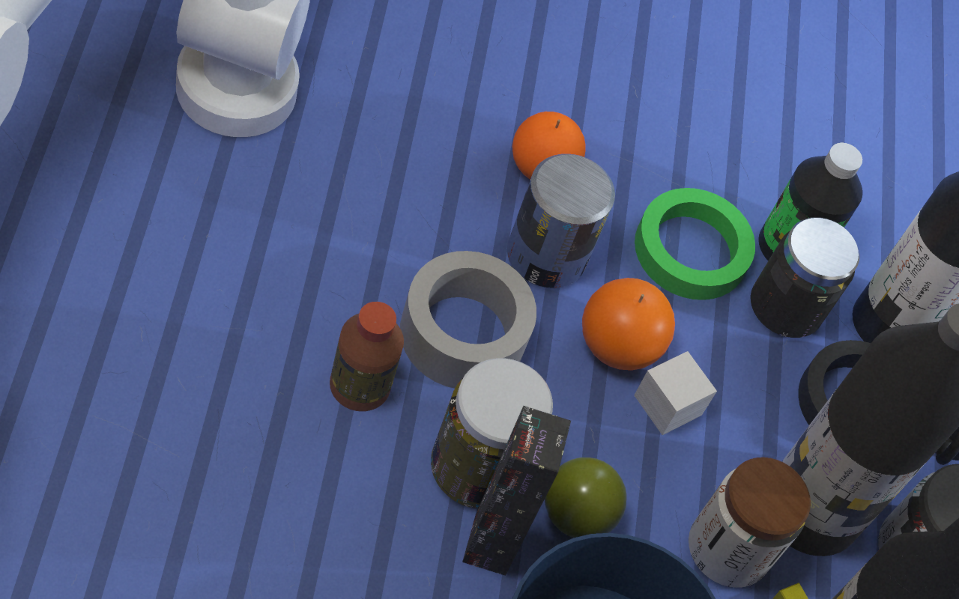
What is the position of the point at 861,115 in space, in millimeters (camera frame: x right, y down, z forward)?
(384, -185, 1688)

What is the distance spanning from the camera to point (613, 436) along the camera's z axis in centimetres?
143.5

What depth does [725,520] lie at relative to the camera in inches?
51.63

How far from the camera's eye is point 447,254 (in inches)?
56.88

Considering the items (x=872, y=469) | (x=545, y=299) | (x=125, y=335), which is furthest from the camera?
(x=545, y=299)

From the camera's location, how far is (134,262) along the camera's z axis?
1.438m

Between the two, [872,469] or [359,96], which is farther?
[359,96]

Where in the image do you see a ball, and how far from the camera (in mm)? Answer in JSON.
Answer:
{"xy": [586, 498], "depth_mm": 1327}

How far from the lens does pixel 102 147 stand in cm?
149.4

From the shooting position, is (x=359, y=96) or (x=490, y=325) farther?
(x=359, y=96)

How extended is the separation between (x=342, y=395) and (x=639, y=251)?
0.323 m

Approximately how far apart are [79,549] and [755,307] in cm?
63.2

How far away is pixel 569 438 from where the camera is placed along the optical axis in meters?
1.426

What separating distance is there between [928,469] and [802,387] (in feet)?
0.431

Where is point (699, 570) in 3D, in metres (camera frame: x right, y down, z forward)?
(0.181, 0.224, 1.383)

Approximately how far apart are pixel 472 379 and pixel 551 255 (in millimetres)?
199

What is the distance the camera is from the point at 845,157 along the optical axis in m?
1.464

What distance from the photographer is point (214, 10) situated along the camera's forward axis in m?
1.428
